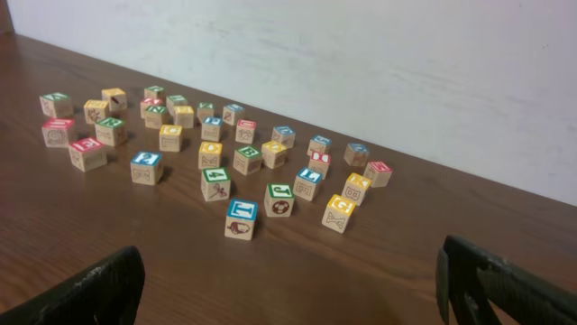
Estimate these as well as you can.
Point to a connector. I don't see the connector anywhere in the frame.
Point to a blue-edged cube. (241, 219)
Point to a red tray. This image doesn't seem to have a red tray in it.
